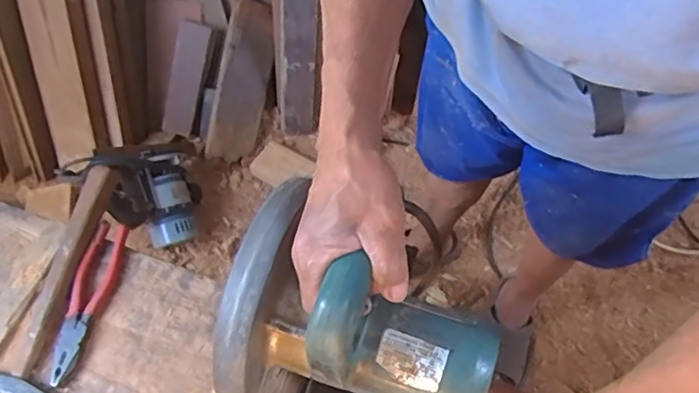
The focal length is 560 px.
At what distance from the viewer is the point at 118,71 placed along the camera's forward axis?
125.7 centimetres

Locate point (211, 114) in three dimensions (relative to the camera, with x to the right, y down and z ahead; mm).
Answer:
(-333, -194, 1342)

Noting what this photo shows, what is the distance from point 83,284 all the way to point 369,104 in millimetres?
421

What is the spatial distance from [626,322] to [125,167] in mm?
1094

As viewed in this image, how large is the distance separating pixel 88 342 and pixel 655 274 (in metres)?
1.14

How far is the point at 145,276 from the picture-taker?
640 millimetres

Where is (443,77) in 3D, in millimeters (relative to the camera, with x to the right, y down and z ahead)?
(121, -153, 734)

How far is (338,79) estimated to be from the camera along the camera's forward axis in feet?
1.34

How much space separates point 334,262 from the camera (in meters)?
0.38

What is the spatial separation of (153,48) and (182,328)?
0.92 meters

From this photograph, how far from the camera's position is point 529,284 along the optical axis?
3.448 ft

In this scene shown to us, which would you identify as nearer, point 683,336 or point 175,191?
point 683,336

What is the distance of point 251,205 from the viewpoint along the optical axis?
1.33 metres

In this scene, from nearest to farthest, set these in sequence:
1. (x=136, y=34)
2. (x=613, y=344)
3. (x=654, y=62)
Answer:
1. (x=654, y=62)
2. (x=613, y=344)
3. (x=136, y=34)

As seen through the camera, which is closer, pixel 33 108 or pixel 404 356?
pixel 404 356

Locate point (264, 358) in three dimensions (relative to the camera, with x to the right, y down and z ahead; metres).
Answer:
(-0.070, 0.132, 0.445)

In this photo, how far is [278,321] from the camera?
1.425ft

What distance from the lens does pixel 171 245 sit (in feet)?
3.99

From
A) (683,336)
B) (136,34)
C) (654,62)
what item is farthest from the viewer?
(136,34)

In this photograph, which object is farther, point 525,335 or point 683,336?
point 525,335

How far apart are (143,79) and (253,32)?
0.29 metres

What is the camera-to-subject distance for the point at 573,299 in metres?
1.23

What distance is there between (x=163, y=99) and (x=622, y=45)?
1191 millimetres
